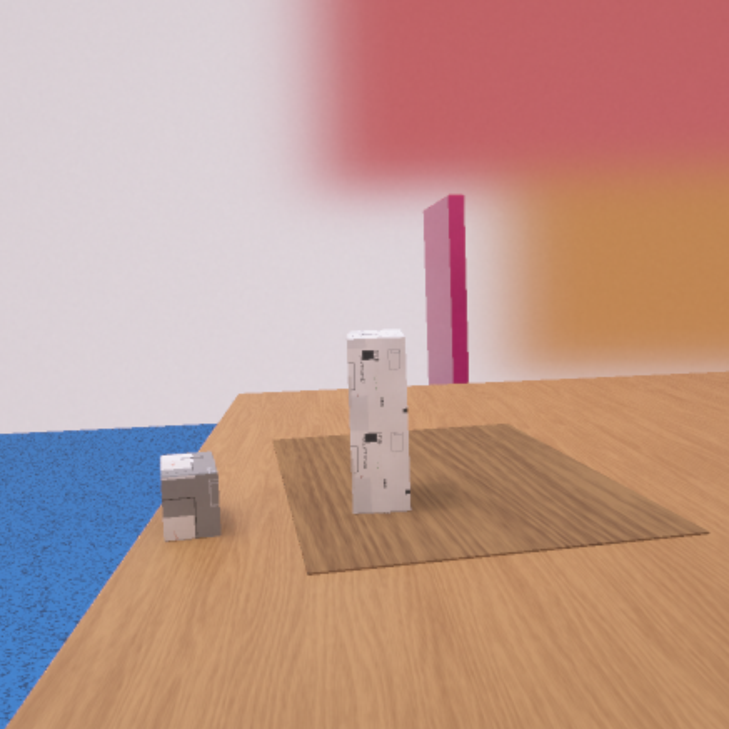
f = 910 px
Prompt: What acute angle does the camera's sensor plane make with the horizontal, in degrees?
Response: 84

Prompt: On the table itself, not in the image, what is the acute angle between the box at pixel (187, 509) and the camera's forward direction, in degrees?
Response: 12

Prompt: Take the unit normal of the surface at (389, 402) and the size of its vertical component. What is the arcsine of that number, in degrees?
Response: 0

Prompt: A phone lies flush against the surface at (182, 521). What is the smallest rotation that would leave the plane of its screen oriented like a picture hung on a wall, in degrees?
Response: 0

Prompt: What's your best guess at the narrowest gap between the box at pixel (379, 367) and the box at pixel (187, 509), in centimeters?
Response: 9.0

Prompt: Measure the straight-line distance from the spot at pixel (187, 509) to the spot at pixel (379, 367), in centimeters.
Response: 15.6

